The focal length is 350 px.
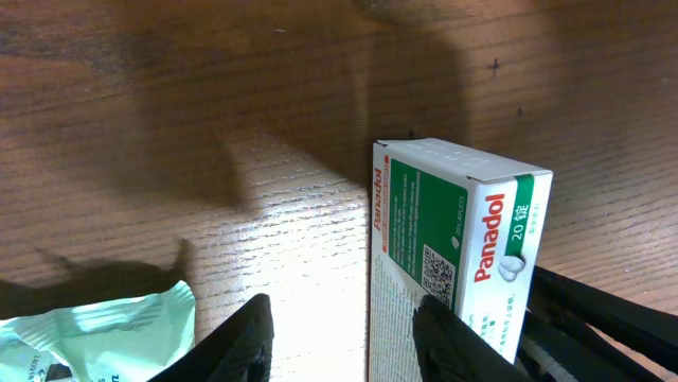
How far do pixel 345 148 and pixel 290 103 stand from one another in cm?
2.4

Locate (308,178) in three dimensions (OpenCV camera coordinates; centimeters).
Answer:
(-1.2, -0.4, 12.1)

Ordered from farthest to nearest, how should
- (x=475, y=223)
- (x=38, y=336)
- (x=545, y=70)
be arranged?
1. (x=545, y=70)
2. (x=38, y=336)
3. (x=475, y=223)

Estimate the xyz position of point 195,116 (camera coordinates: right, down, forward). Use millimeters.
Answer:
(-46, -24, 108)

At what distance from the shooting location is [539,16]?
0.394ft

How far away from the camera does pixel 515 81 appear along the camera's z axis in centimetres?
12.6

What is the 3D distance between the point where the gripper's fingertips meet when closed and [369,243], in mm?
43

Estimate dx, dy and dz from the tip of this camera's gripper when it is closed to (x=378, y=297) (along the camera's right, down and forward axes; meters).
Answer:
(0.015, 0.007, 0.036)

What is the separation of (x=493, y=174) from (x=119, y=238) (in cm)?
11.6

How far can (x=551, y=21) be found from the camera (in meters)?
0.12

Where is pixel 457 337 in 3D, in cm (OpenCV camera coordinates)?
(2.3, 2.9, 6.8)

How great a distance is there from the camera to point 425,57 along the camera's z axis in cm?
11.6

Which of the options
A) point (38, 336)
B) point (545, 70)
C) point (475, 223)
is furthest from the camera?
point (545, 70)

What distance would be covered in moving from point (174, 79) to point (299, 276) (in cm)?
8.0

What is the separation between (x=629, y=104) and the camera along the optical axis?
139mm

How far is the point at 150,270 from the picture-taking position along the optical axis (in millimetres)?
120

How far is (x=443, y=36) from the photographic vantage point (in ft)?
0.38

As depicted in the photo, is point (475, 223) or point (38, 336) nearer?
point (475, 223)

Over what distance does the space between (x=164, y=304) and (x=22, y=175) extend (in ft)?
0.19

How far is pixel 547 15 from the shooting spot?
12.1cm

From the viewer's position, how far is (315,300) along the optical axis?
137 mm

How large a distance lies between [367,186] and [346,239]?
22 mm

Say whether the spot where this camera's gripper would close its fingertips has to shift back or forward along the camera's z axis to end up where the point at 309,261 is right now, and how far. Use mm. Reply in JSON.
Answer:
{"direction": "forward", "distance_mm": 36}

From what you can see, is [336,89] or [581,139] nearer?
[336,89]

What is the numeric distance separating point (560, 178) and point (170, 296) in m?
0.16

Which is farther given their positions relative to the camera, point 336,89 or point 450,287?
point 336,89

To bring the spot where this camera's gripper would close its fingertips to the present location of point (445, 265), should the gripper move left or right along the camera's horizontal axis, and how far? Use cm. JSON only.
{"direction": "right", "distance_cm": 2.8}
